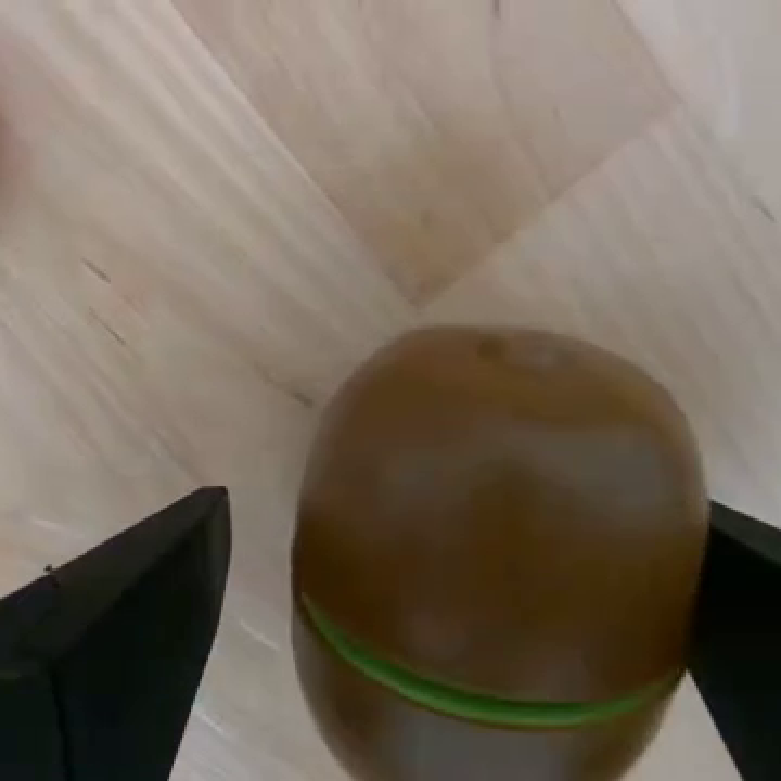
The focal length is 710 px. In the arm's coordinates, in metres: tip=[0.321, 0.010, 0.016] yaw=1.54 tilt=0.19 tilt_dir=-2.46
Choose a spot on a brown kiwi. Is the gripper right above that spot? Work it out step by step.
Brown kiwi: at (497, 552)
Where the gripper would land: (439, 516)
Gap right in the image ≈ 0.008 m
Gap up in the image ≈ 0.005 m, after correcting for the viewing angle (in raw pixels, the point is below the landing spot)
Image right, in the arm's axes = (cos(yaw), sin(yaw)) = (cos(1.54), sin(1.54)) = (0.031, 1.000)
Image up, in the arm's axes = (-sin(yaw), cos(yaw)) = (-1.000, 0.031)
Move = gap right × image right + gap up × image up = 0.008 × (0.031, 1.000) + 0.005 × (-1.000, 0.031) = (-0.005, 0.008) m
New position = tip + move = (0.321, 0.010) + (-0.005, 0.008) = (0.316, 0.018) m
Distance to move = √((-0.005)² + 0.008²) = 0.009 m
Lined up (within 0.02 m)? 0.009 < 0.02, so yes
